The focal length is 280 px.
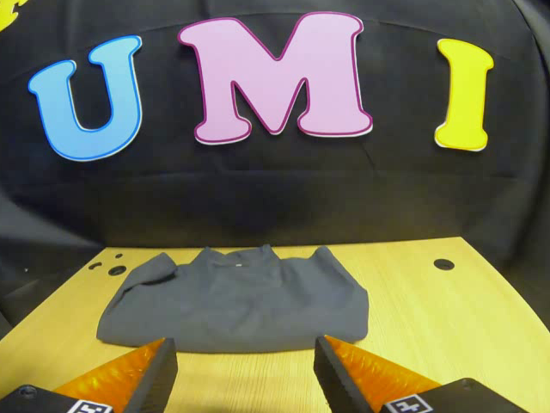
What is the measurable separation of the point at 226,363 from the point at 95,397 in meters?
0.337

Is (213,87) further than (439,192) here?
No

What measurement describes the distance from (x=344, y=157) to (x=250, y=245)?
0.354 m

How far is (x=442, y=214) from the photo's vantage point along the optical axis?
642 millimetres

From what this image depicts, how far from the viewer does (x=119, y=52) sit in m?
0.413

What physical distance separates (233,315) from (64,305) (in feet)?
1.383

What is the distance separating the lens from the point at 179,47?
424 mm

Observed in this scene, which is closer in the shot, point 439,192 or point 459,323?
point 459,323

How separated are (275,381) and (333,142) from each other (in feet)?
1.606

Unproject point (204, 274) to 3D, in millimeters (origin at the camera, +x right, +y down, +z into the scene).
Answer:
(-161, 179, 601)

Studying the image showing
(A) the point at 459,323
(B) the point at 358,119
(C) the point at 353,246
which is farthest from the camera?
(C) the point at 353,246

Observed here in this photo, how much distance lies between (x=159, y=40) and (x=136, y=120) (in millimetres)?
200

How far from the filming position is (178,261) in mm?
679

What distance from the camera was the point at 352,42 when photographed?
425 millimetres

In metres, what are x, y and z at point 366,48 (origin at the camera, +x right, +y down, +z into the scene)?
(0.188, -0.345, 0.431)

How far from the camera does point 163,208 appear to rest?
25.38 inches

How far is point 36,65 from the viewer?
0.388 meters

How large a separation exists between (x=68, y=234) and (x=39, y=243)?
0.374 ft

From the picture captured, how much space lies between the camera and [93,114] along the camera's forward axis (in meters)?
0.481

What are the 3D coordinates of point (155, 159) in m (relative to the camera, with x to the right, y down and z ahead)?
(-0.257, -0.121, 0.557)

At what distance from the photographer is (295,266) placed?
615 millimetres

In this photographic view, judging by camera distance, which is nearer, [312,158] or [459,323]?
[459,323]

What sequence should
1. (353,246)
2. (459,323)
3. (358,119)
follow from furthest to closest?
(353,246) → (358,119) → (459,323)
